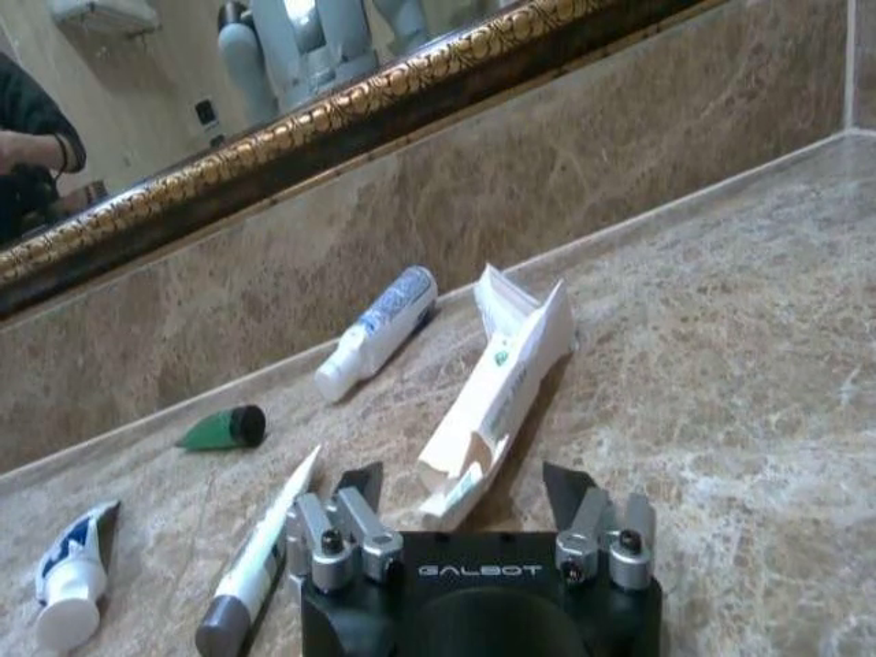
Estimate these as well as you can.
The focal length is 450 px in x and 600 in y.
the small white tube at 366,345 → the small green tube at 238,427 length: 4.6 in
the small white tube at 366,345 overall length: 5.4 in
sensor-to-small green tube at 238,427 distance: 14.5 in
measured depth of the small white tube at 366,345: 15.1 in
